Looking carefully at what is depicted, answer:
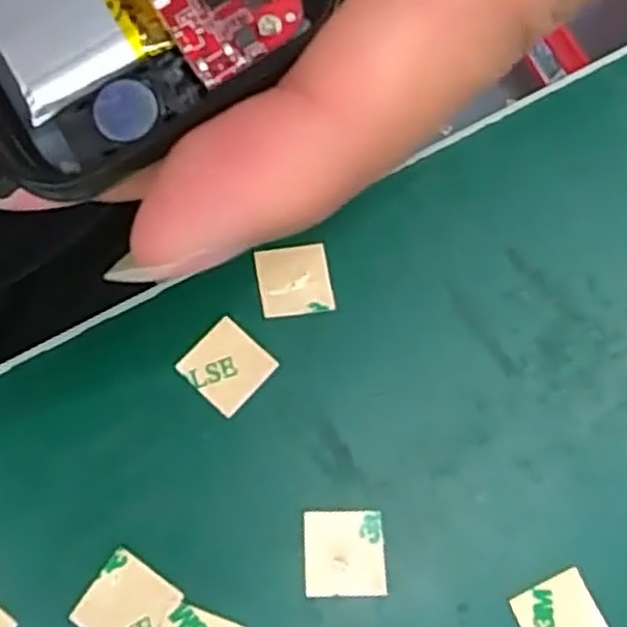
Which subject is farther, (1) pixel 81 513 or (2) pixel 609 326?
(2) pixel 609 326

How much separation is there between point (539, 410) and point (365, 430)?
0.036 m

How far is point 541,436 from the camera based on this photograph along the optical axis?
16.4 centimetres

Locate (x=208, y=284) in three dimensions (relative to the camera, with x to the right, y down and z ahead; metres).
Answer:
(-0.022, -0.006, 0.164)

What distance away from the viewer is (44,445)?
0.501ft

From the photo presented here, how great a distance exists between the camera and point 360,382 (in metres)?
0.163

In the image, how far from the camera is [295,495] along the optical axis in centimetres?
15.5

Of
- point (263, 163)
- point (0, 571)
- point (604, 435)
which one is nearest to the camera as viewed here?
point (263, 163)

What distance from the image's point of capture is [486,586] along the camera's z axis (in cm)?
15.4

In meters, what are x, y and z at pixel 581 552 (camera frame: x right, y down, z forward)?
(0.052, 0.046, 0.158)

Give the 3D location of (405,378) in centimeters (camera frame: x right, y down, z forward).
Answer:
(1.9, 1.3, 16.5)

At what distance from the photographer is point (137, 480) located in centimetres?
15.2

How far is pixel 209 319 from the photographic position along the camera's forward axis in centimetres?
16.3

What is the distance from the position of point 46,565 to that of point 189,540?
0.027 meters

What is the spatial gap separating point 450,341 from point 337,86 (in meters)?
0.102

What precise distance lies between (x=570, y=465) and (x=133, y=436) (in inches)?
3.45

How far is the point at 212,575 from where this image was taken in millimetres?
149

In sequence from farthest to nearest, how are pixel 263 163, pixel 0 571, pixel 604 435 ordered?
pixel 604 435 → pixel 0 571 → pixel 263 163

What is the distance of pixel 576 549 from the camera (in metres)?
0.158

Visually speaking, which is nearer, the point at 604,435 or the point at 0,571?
the point at 0,571

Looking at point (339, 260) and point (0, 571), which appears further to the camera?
point (339, 260)

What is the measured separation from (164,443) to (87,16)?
91mm

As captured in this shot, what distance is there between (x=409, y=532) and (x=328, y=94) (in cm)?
10.4
